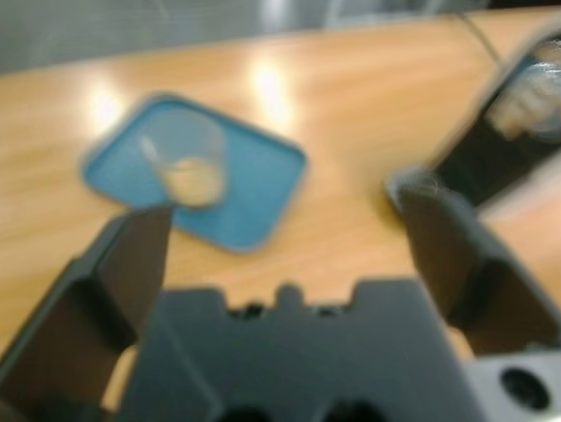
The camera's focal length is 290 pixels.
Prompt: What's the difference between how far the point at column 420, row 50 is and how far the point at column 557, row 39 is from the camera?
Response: 30.6cm

